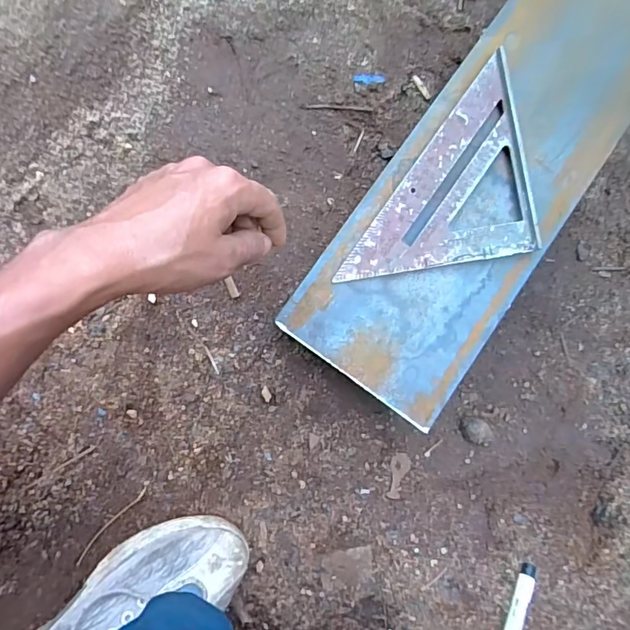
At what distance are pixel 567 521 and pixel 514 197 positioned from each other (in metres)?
0.348

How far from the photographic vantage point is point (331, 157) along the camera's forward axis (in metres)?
0.517

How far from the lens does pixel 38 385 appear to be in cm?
44.8

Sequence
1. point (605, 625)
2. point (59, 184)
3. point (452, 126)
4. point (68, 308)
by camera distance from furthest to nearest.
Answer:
point (605, 625) > point (59, 184) > point (452, 126) > point (68, 308)

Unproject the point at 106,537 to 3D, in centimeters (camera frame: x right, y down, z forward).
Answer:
(-19.5, 20.7, 44.5)

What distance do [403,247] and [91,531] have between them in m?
0.386

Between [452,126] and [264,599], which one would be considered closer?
[452,126]

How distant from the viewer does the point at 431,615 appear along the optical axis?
0.488 m

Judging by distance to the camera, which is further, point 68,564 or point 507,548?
point 507,548

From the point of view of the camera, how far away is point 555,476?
509 mm

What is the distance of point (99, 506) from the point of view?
1.470ft

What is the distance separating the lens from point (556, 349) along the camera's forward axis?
0.524 m

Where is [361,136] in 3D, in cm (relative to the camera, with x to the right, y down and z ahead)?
(5.1, -19.7, 52.8)

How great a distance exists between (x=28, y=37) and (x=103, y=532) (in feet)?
1.589

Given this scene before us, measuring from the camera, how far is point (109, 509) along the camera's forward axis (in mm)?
449

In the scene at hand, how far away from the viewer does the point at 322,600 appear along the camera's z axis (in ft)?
1.574

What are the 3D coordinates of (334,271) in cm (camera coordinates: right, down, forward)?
(1.7, -3.6, 40.0)

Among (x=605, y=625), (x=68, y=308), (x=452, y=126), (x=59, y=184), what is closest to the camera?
(x=68, y=308)

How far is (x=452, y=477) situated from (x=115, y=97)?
1.694 ft

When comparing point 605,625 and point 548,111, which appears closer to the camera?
point 548,111

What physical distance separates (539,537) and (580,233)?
334 millimetres

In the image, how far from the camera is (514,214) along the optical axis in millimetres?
421

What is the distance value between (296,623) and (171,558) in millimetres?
152
